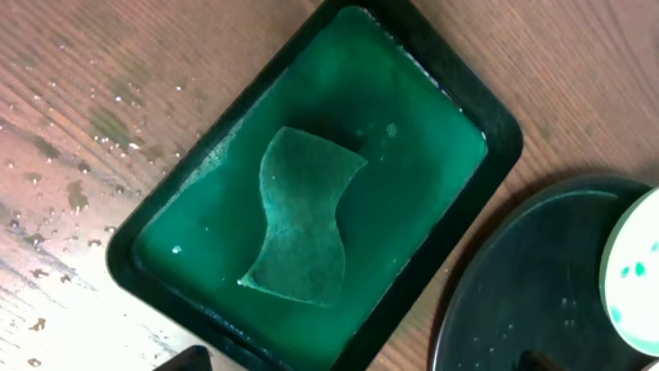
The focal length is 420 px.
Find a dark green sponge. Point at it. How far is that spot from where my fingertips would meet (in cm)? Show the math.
Where the fingertips would meet: at (358, 370), depth ~ 9.5 cm
Dark green sponge: at (310, 168), depth ~ 29.5 cm
Ahead = object depth - fingertip depth = 29.5 - 9.5 = 20.0 cm
Right of the fingertips ~ -3.6 cm
Down from the fingertips ~ -7.2 cm
Distance = sqrt(ahead**2 + right**2 + down**2) = sqrt(20.0**2 + (-3.6)**2 + (-7.2)**2) = 21.6 cm
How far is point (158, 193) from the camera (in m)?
0.275
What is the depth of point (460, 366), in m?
0.368
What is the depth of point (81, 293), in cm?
27.4
